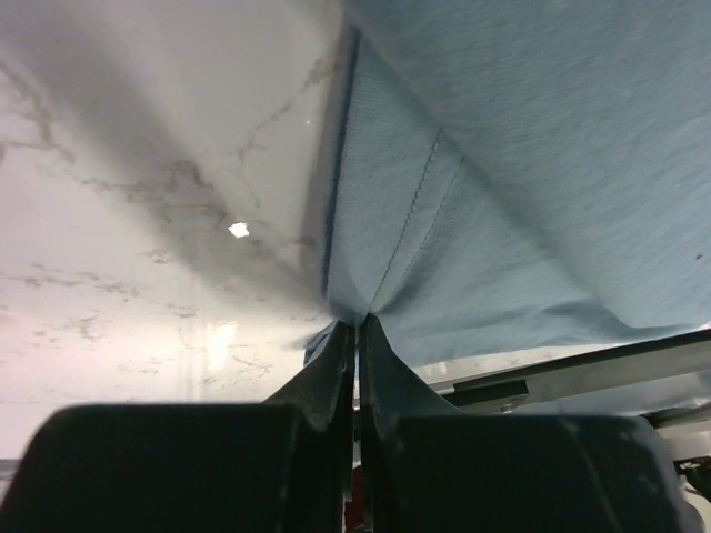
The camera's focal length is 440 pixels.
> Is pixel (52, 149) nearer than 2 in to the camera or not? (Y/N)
N
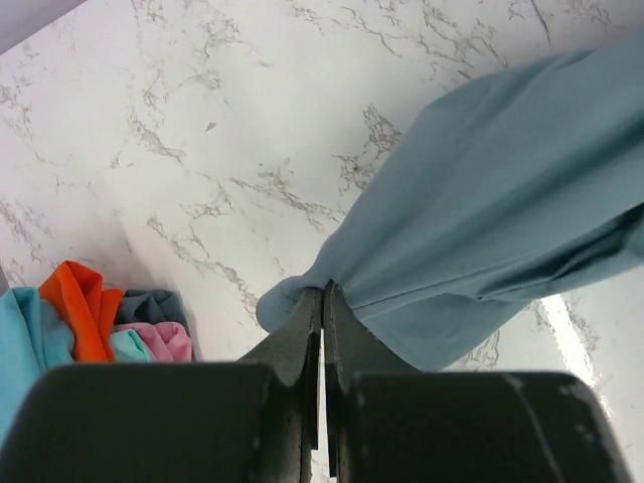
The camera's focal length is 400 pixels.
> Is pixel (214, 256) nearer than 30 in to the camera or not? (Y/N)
Y
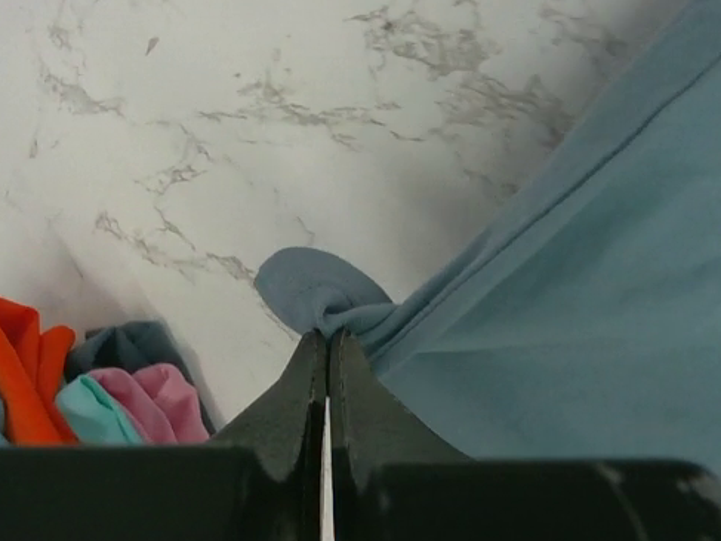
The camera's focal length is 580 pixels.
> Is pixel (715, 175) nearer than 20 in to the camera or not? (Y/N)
Y
